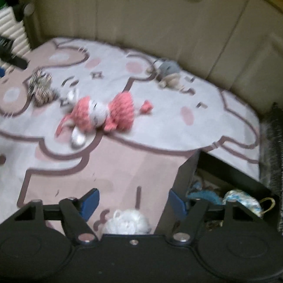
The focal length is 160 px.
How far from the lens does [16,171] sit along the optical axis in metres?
0.210

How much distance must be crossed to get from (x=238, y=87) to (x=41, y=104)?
51.2 cm

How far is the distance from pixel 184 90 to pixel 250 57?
8.27 inches

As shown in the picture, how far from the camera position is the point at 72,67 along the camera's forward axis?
1.206 ft

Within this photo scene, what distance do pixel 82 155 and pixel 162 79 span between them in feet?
0.851

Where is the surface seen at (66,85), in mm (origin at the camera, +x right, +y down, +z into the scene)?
(-173, -133, 335)

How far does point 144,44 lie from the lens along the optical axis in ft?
1.223

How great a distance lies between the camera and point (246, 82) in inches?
14.55

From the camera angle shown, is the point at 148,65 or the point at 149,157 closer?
the point at 149,157

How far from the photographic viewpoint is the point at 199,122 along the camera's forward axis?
335mm

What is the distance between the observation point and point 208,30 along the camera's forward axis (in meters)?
0.293

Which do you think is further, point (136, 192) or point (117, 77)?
point (117, 77)

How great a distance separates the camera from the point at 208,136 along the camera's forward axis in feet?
1.047

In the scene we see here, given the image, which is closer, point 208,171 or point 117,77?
point 208,171

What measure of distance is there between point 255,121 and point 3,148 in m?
0.599

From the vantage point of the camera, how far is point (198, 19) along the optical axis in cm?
27.5

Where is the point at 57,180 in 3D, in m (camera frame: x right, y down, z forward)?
(-0.136, 0.062, 0.231)
